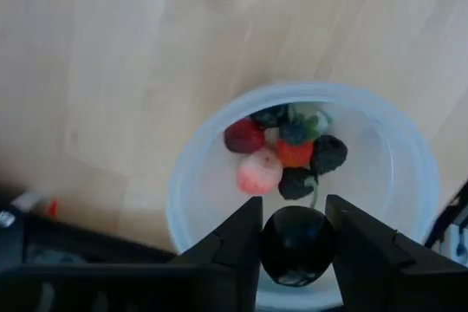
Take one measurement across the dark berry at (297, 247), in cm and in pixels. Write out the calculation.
Physical span ≈ 2.4 cm
Opposite edges: (297, 206), (297, 286)
Span in the image = 286 − 206 = 80 px
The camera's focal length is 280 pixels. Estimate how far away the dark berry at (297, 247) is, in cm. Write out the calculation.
Depth = focal length × physical span ÷ span in the image = 280 × 2.4 ÷ 80 = 8.4 cm
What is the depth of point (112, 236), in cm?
22.0
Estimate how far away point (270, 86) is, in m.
0.17
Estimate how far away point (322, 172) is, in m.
0.18
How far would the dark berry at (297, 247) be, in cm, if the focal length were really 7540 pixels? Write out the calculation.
Depth = focal length × physical span ÷ span in the image = 7540 × 2.4 ÷ 80 = 226.2 cm
